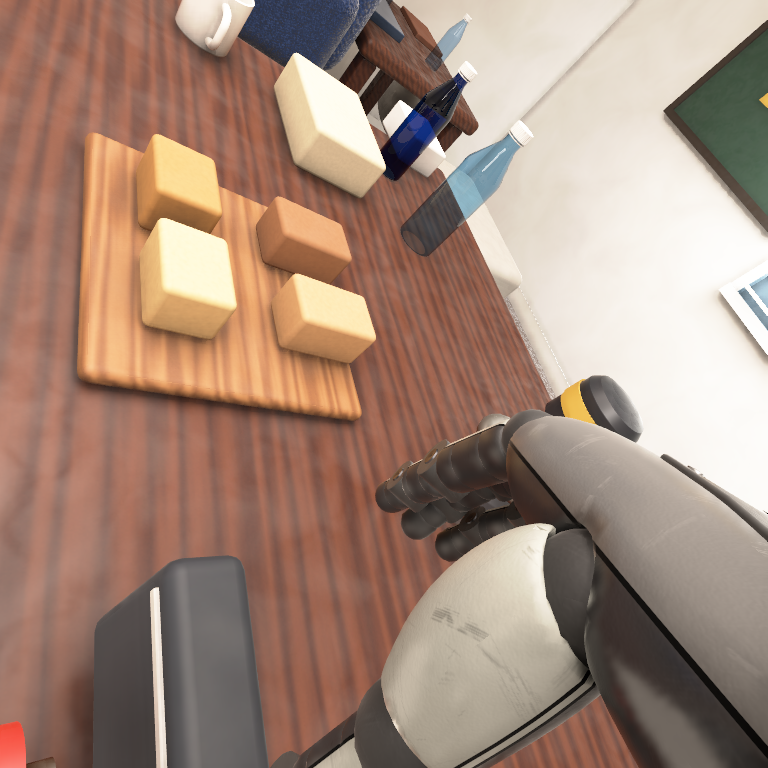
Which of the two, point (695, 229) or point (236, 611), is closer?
point (236, 611)

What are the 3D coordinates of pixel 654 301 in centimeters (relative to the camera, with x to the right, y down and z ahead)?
(131.7, -40.2, 253.8)

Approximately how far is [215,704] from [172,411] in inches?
10.16

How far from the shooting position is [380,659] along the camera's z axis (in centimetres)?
41.0

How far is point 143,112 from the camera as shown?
0.59 m

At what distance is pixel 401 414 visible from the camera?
0.60 meters

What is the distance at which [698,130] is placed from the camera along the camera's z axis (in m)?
2.49

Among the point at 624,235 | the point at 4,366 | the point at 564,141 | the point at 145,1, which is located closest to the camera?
the point at 4,366

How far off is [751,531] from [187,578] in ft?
0.65

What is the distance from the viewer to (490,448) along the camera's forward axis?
12.4 centimetres

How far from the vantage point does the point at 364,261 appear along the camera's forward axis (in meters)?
0.73

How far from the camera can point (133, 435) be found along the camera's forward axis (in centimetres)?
37.6

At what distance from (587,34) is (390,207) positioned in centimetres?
290.9

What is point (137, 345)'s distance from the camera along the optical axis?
39.7 centimetres

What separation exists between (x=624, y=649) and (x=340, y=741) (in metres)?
0.06

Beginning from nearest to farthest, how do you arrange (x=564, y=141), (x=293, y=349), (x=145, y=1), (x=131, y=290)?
(x=131, y=290)
(x=293, y=349)
(x=145, y=1)
(x=564, y=141)

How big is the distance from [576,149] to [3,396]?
3.28m

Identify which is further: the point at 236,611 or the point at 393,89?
the point at 393,89

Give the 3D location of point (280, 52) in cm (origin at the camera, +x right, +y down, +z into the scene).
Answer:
(-28.1, -89.9, 141.3)

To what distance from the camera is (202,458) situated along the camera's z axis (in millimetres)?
402

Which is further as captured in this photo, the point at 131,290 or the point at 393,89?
the point at 393,89

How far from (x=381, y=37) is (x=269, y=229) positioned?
1.48 metres

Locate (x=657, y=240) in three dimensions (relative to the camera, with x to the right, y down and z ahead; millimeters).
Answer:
(1350, -708, 2574)
